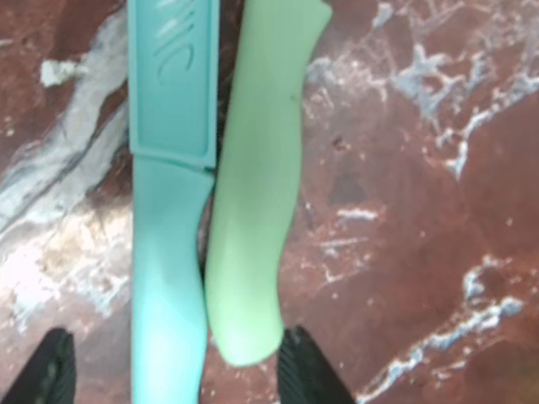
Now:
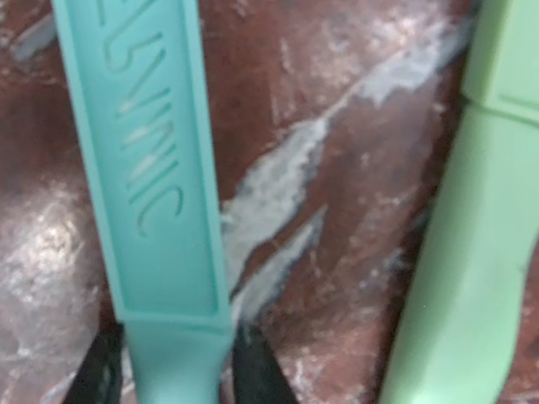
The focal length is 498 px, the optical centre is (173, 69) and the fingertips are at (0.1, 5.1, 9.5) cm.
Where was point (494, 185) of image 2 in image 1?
[269, 30]
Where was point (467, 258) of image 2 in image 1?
[252, 86]
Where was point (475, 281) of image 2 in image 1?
[257, 103]
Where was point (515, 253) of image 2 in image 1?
[287, 85]
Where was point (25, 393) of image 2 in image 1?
out of view
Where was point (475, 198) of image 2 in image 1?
[257, 41]
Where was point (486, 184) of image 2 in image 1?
[261, 28]
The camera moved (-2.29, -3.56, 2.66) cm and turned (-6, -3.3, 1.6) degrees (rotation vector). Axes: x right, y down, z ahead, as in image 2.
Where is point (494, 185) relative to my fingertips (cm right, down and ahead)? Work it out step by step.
Match in image 1: (269, 30)
Lens distortion: small
Without the rotation = (269, 30) rotated by (6, 3.3, -1.6) degrees = (299, -27)
Shift in y = -27 - 185 = -212 px
Pixels from centre = -27 - 69 = -96 px
Depth = (focal length · move down - pixels from centre · move ahead) / shift = (498 · (-3.56) - (-96) · 2.66) / (-212) = (-1772.88 - (-255.36)) / (-212) = -1517.52 / (-212) = 7.2 cm
Right of the camera = (x - centre x) · depth / focal length = (494 - 173) · 7.2 / 498 = 4.6 cm
Down from the camera = (y - centre y) · depth / focal length = (185 - 69) · 7.2 / 498 = 1.7 cm
Offset = (right, down, depth) - fingertips = (4.6, 1.7, 7.2) - (0.1, 5.1, 9.5) = (4.5, -3.4, -2.3) cm
Would the fingertips close on that exact spot? no
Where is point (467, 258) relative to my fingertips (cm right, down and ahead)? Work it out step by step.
Match in image 1: (252, 86)
Lens distortion: small
Without the rotation = (252, 86) rotated by (6, 3.3, -1.6) degrees = (282, 31)
Shift in y = 31 - 258 = -227 px
Pixels from centre = 31 - 69 = -38 px
Depth = (focal length · move down - pixels from centre · move ahead) / shift = (498 · (-3.56) - (-38) · 2.66) / (-227) = (-1772.88 - (-101.08)) / (-227) = -1671.8 / (-227) = 7.4 cm
Right of the camera ≈ 4.4 cm
Down from the camera ≈ 2.6 cm
Offset = (right, down, depth) - fingertips = (4.4, 2.6, 7.4) - (0.1, 5.1, 9.5) = (4.3, -2.5, -2.1) cm
Would the fingertips close on that exact spot? no
